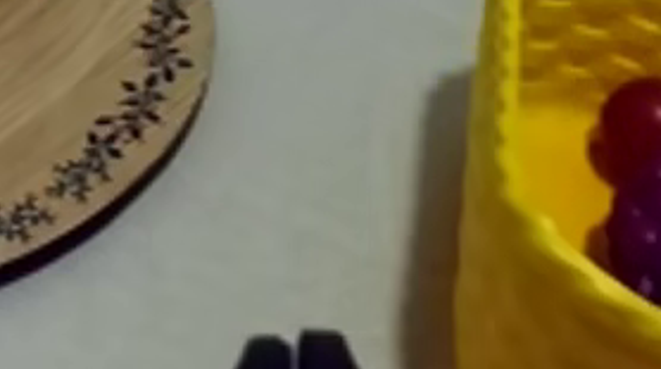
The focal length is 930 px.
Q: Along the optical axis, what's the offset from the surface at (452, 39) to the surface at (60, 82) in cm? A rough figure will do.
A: -8
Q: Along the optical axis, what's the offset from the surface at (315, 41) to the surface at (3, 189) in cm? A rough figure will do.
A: -11
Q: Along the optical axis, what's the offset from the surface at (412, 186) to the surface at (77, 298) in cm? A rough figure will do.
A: -7
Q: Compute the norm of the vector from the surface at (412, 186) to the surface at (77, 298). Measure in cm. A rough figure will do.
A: 14
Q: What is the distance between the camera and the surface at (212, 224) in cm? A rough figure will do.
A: 34
